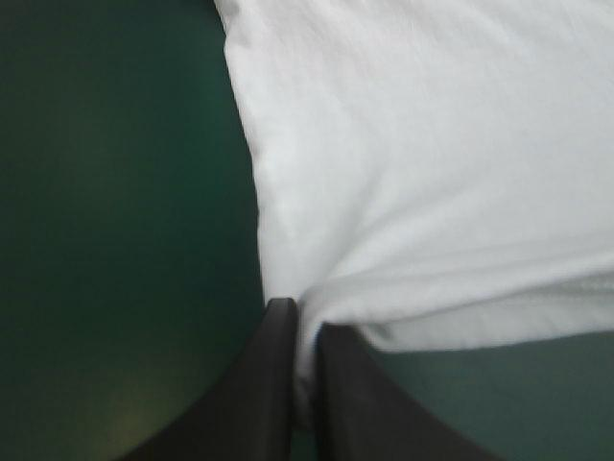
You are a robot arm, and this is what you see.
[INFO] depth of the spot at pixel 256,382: 7.9 cm
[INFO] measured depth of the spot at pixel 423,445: 6.1 cm
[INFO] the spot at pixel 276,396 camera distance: 7.6 cm
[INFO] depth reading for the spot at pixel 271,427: 6.6 cm
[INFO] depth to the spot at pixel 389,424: 6.7 cm
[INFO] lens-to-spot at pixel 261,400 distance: 7.3 cm
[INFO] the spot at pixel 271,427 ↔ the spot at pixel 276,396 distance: 1.0 cm
